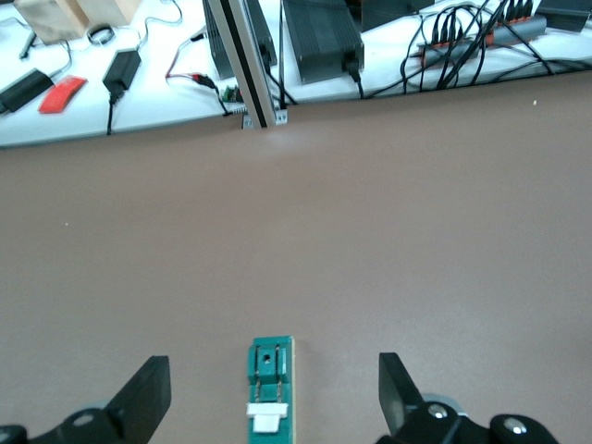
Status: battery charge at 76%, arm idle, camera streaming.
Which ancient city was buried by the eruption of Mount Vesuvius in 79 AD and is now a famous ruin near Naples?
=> Pompeii
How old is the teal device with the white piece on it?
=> I can't tell its age from a photo.
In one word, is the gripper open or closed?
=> Open
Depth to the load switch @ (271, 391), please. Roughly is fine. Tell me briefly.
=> Close to 36 cm.
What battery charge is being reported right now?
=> 76%
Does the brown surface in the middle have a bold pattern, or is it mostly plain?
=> It is mostly plain and smooth, with only a few tiny pale specks.
